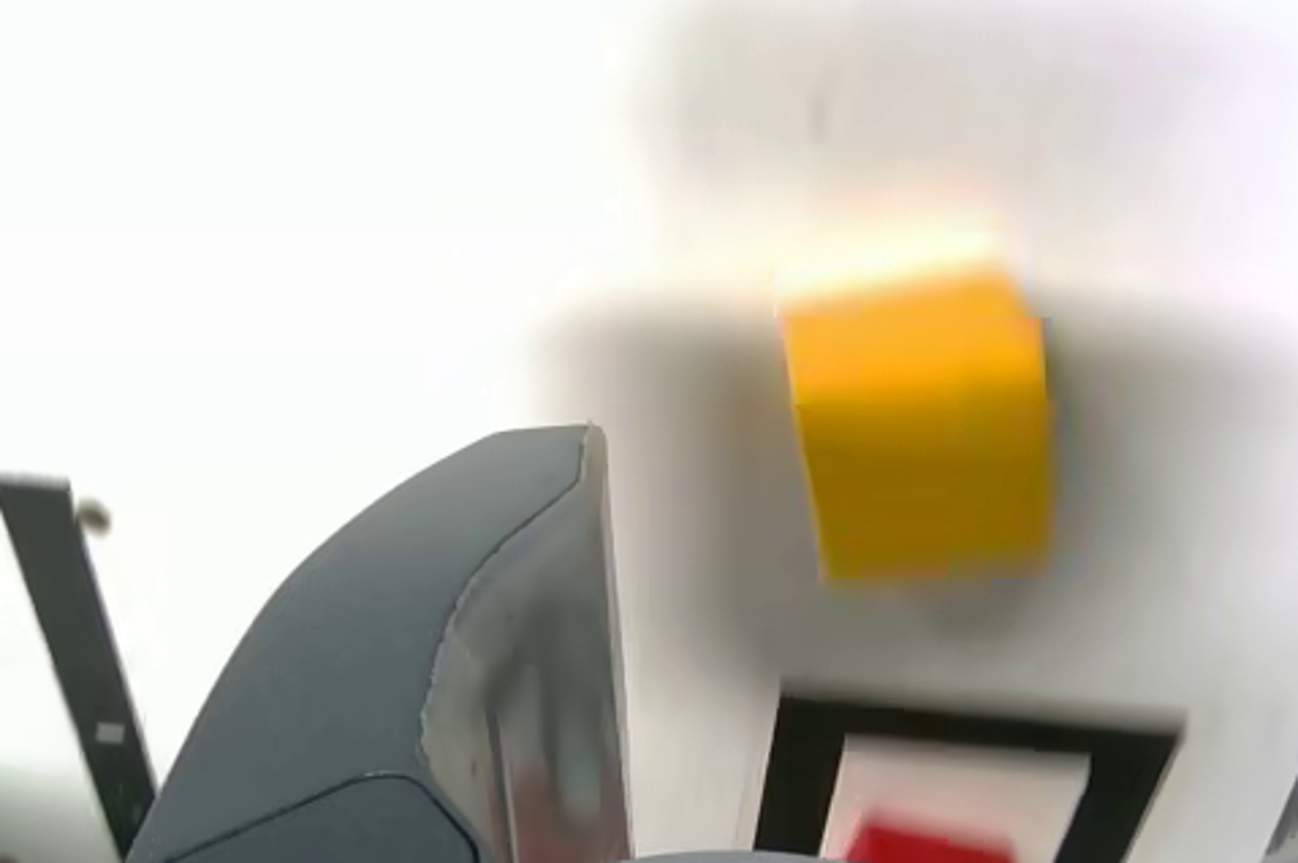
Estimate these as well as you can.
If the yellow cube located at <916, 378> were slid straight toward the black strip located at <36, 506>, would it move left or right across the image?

left

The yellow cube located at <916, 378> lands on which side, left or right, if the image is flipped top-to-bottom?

right

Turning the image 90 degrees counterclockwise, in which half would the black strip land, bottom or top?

bottom

